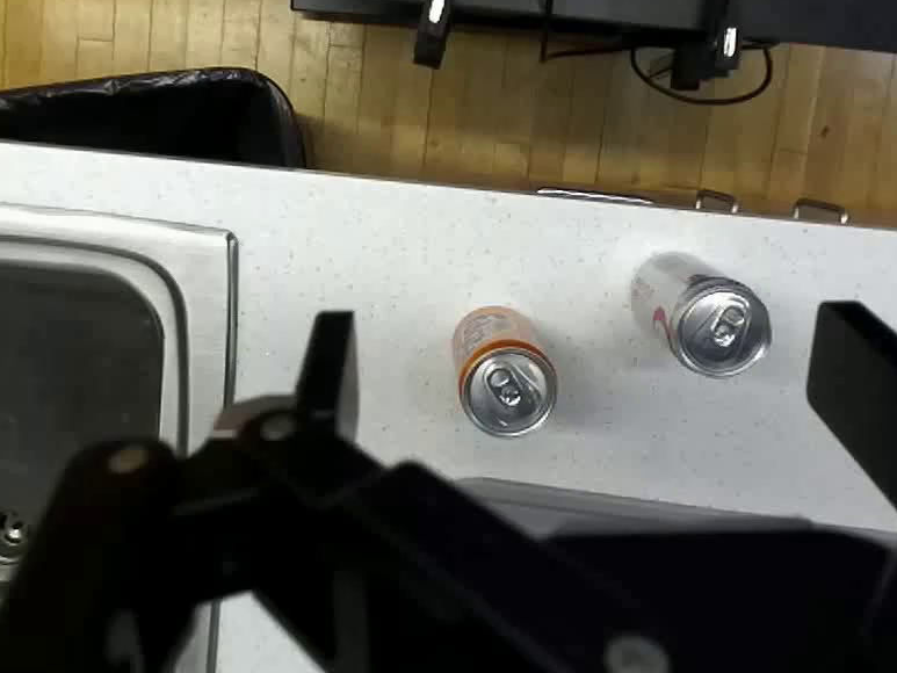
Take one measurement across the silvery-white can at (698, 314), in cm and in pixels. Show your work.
True size ≈ 5.0 cm
Opposite edges: (668, 347), (731, 279)
Apparent size = √((731 − 668)² + (347 − 279)²) = 93 px
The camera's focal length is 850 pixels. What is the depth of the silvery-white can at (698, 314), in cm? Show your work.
Depth = focal length × true size / apparent size = 850 × 5.0 / 93 = 45.7 cm
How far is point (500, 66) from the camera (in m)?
1.359
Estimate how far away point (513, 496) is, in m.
0.589
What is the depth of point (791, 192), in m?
1.388
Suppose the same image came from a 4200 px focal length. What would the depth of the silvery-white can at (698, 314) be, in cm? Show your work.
Depth = focal length × true size / apparent size = 4200 × 5.0 / 93 = 225.8 cm
